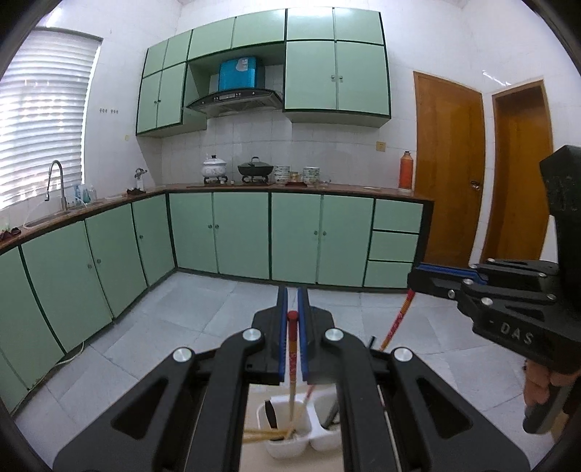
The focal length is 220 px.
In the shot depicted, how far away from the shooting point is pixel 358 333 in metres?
1.237

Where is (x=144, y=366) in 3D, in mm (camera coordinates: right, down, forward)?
(-793, 694, 854)

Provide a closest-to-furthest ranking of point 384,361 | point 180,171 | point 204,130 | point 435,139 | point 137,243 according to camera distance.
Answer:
point 384,361 → point 137,243 → point 435,139 → point 204,130 → point 180,171

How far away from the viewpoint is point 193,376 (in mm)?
62

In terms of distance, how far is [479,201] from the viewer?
1.733 m

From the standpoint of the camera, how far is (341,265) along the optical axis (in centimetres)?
164.0

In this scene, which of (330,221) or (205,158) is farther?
(205,158)

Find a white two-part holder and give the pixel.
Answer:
(287, 448)

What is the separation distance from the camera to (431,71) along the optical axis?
1425 millimetres

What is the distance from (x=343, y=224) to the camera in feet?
5.050

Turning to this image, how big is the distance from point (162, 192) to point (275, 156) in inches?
42.89

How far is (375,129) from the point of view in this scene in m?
1.769

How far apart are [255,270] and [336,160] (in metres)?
1.212

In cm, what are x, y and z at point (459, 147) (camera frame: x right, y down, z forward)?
(167.4, -90.6, 162.3)

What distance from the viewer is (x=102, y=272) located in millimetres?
1024

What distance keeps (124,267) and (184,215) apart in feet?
2.292

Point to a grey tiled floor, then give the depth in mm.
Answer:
(203,309), 1440 mm

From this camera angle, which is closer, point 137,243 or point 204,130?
point 137,243

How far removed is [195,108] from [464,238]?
9.749 ft

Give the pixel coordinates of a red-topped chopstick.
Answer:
(291,338)
